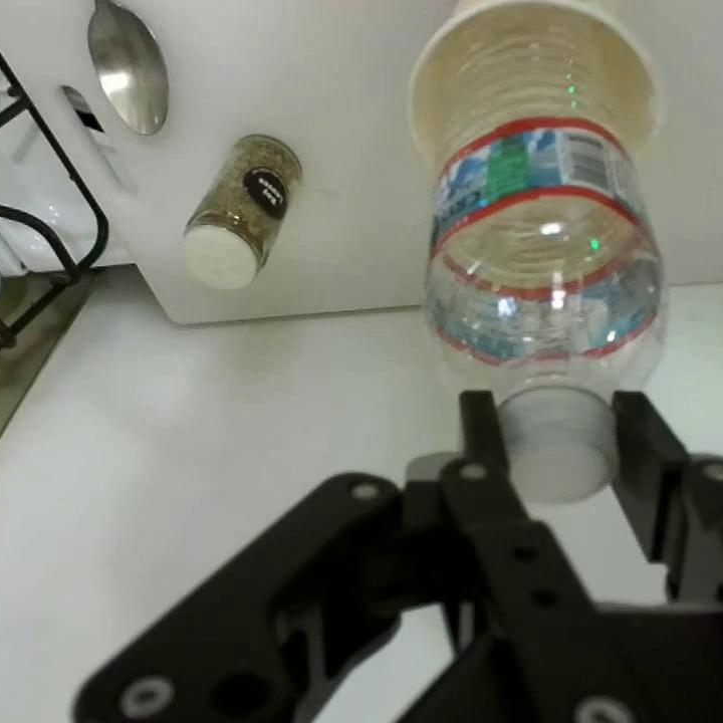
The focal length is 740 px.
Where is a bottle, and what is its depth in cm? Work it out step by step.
Location: (546, 252)
Edge pixels: (428, 255), (657, 245)
Apparent size = √((657 - 428)² + (255 - 245)²) = 229 px
Real size ≈ 5.9 cm
Distance = focal length × real size / apparent size = 740 × 5.9 / 229 = 19.1 cm
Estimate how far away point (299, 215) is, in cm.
45.8
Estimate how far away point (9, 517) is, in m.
0.462
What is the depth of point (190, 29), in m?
0.379
